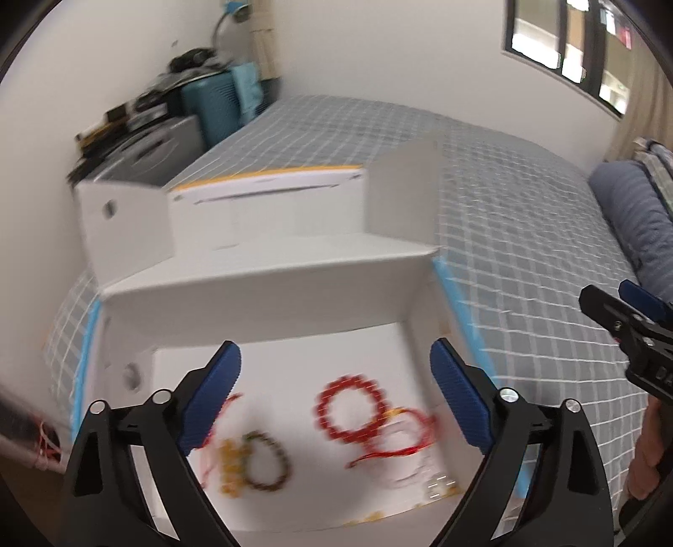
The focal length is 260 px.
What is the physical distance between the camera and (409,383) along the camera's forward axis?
0.26 m

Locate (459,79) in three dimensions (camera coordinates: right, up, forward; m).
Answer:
(0.507, 0.798, 0.726)

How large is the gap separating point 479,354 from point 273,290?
6.88 inches

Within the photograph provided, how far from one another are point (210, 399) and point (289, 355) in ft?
0.66

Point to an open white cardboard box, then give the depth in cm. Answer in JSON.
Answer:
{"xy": [269, 294], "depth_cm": 22.2}

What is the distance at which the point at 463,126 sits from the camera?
0.81m

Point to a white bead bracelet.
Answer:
(399, 463)

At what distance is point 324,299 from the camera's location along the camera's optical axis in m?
0.24

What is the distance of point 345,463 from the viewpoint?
202 mm

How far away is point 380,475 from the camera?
19.3cm

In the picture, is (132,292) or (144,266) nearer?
(132,292)

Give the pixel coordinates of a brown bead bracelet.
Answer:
(267, 460)

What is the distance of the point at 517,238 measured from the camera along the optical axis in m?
0.45

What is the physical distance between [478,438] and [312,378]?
220 millimetres

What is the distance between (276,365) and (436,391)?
173mm

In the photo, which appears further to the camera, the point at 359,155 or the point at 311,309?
the point at 359,155

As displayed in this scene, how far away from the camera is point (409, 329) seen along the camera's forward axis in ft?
0.95

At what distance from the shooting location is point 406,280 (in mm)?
241

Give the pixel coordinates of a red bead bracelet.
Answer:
[351,408]

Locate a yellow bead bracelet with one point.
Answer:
[229, 463]

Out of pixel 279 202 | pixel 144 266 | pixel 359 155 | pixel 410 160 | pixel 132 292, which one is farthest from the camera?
pixel 359 155

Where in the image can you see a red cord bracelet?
(210, 433)

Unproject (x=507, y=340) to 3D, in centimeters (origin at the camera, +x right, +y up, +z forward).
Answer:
(23.4, -8.6, 28.6)
